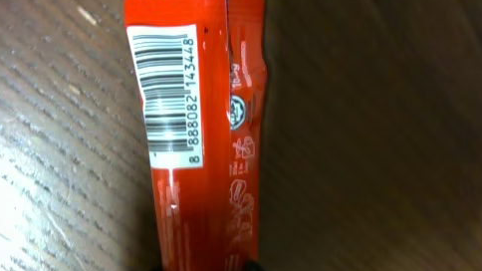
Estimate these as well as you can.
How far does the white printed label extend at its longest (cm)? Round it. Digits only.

3

